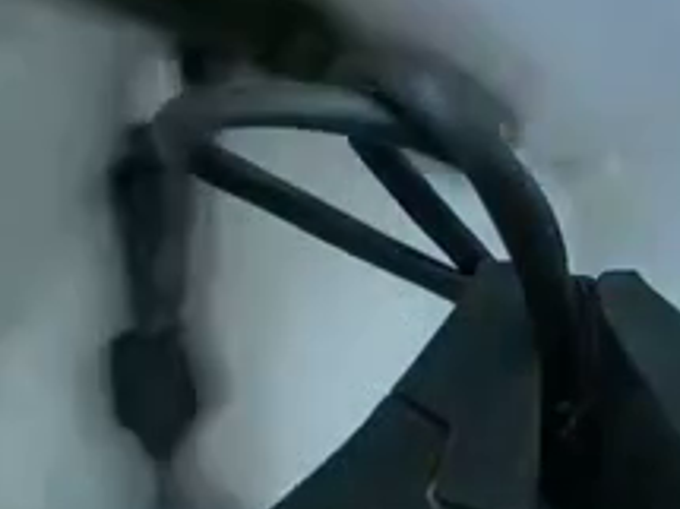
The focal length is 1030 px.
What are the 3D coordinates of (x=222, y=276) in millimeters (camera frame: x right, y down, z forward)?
(-21, 4, 197)

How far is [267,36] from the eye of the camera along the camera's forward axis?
0.603ft

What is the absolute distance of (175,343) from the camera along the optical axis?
0.193m

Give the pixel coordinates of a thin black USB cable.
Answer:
(340,169)

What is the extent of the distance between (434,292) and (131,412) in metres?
0.065

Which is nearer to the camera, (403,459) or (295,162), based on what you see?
(403,459)

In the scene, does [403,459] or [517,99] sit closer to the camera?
[403,459]

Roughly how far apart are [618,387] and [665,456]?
0.012m

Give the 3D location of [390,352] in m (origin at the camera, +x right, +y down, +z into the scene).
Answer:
(0.011, 0.020, 0.215)

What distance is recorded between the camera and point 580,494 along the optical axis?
9.1 centimetres

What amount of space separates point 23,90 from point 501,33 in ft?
0.270

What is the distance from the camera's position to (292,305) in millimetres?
204

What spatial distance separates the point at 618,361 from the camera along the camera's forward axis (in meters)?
0.080

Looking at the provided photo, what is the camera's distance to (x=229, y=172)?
0.193 metres

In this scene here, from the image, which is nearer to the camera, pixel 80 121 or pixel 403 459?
pixel 403 459

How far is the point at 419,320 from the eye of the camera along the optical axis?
0.217m

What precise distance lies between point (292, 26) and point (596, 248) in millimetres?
78

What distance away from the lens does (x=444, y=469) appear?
2.55 inches
